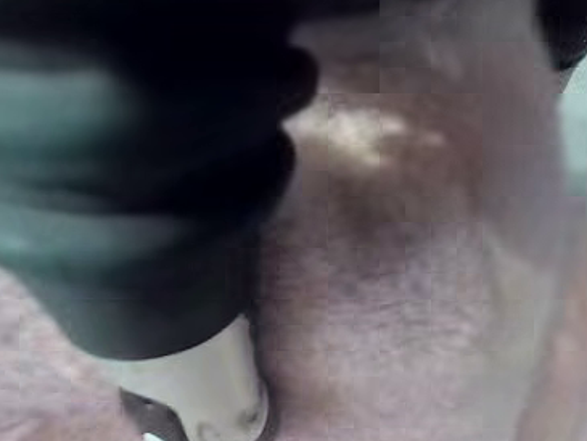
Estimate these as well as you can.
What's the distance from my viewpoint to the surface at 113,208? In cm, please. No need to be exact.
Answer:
5 cm, roughly.
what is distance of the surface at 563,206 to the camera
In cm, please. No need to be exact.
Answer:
10 cm.
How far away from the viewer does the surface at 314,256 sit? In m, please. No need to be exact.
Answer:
The surface at 314,256 sits about 0.09 m away.
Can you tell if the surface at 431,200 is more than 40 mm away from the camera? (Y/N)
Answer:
Y
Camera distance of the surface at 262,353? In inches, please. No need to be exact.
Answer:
Maybe 4 in.
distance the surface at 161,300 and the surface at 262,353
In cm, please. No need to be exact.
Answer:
I'd say 4 cm.
